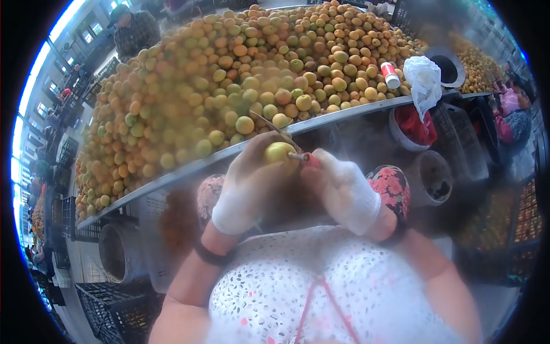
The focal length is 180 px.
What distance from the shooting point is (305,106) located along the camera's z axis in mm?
470

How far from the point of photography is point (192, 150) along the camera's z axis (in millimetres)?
488

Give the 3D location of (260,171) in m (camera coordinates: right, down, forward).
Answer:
(-0.024, -0.004, 0.203)

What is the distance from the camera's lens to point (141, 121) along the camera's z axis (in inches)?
17.88

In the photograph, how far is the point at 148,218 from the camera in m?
0.671

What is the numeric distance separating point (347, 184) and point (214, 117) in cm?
46.4

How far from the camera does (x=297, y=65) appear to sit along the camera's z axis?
21.26 inches

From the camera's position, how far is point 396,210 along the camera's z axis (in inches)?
13.84

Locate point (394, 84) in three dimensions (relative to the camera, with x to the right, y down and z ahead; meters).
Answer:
(0.403, -0.323, 0.471)

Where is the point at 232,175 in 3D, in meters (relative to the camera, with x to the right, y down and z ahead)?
(-0.061, 0.000, 0.214)

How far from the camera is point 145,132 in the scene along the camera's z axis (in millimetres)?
468

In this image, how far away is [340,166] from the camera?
0.199m

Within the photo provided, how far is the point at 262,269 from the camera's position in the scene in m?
0.205

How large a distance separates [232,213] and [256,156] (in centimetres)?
7.8
